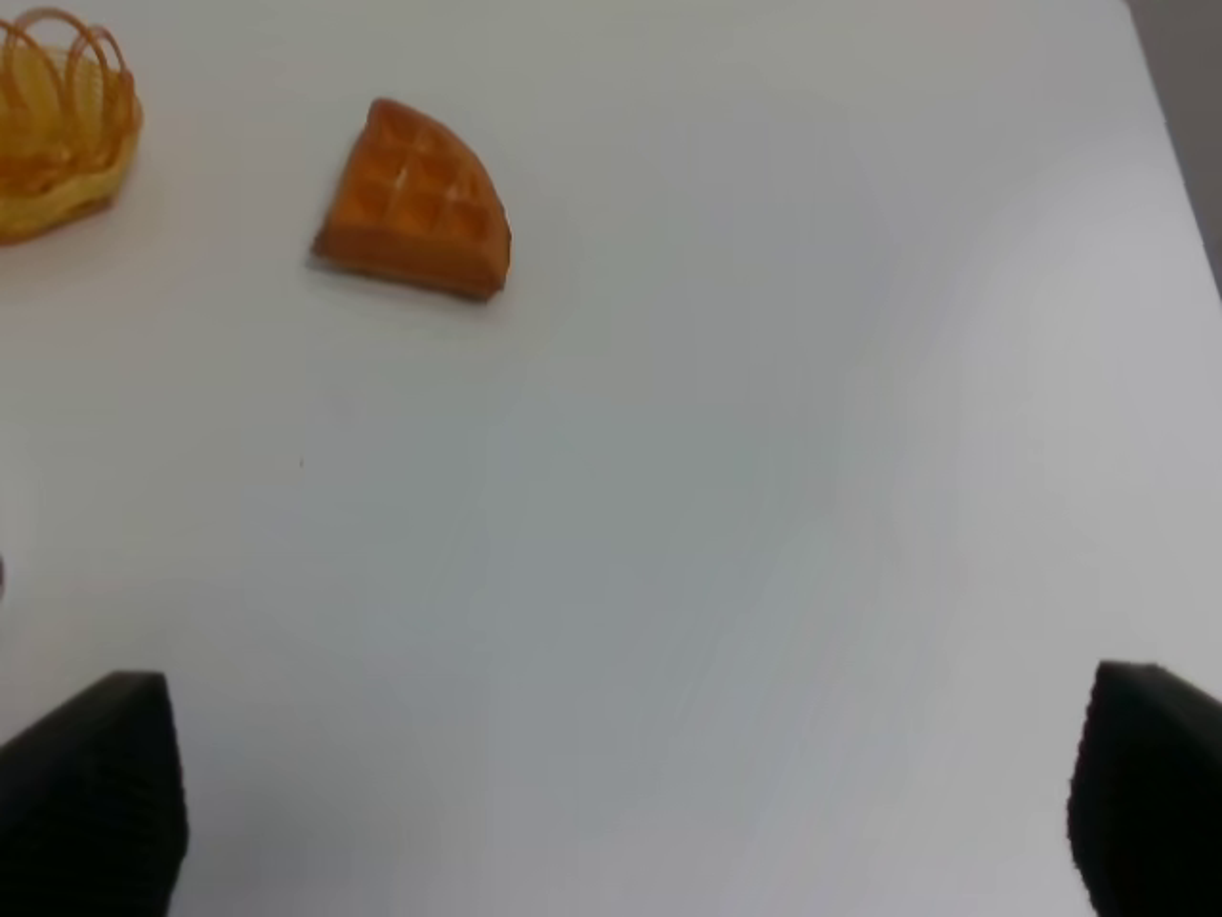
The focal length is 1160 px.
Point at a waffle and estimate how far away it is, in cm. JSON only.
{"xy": [417, 214], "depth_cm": 49.2}
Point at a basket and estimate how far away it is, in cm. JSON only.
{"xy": [69, 106], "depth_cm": 51.5}
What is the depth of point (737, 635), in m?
0.438
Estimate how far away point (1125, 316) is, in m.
0.525
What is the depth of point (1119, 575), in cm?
45.8
